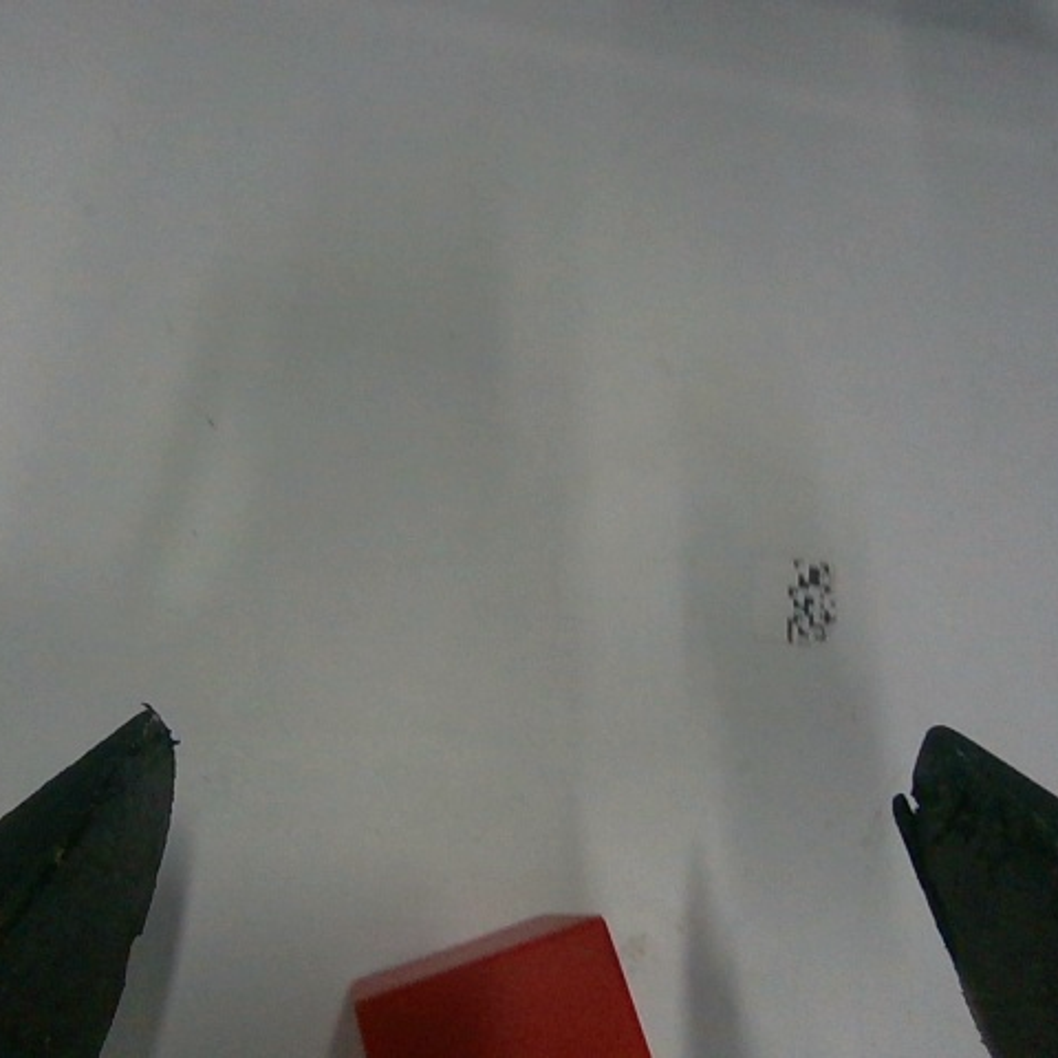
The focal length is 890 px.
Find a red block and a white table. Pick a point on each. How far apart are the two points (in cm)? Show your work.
Red block: at (503, 995), depth ≈ 12.1 cm
White table: at (444, 331), depth ≈ 19.4 cm
Gap across the image ≈ 10.9 cm
Depth gap = 19.4 − 12.1 = 7.3 cm
Straight-line distance = √(gap across the image² + depth gap²) = √(10.9² + 7.3²) = 13.1 cm
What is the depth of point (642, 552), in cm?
18.0
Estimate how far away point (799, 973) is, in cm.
14.9
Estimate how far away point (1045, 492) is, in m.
0.203
